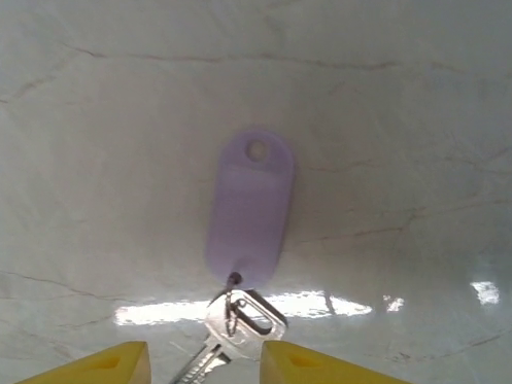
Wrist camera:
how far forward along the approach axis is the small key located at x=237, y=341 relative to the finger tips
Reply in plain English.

Projected onto the approach axis, the distance from the fingertips to the small key located at x=237, y=341 comes to 3.1 cm.

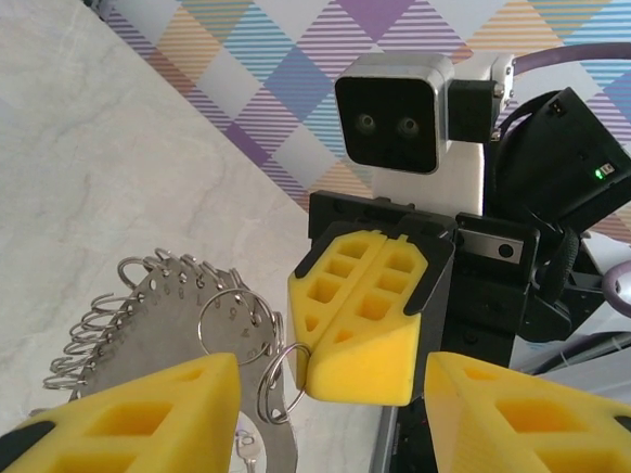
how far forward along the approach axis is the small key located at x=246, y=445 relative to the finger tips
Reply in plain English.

Projected onto the approach axis, the distance from the fingertips to the small key located at x=246, y=445 comes to 20.1 cm.

